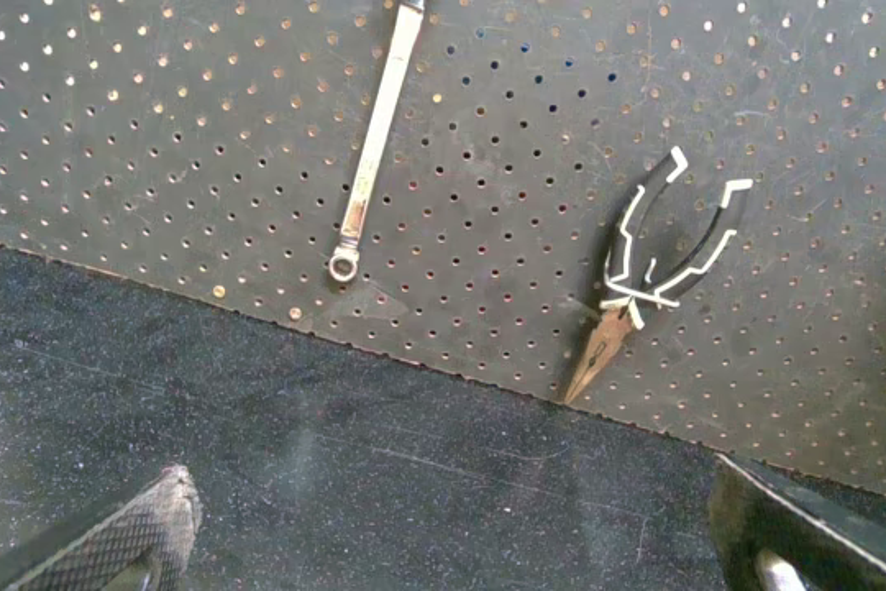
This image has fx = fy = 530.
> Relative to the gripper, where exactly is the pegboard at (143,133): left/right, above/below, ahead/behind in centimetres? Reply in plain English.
Getting the fingertips onto the pegboard requires moving 19.5 cm left, 1.9 cm up and 25.0 cm forward.
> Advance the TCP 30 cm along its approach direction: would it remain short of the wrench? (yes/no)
No.
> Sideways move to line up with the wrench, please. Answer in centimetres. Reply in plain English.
For the fingers to line up with the wrench, the hand should shift 7.7 cm left.
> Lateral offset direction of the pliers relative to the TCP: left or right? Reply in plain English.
From the hand's current position, the pliers are to the right.
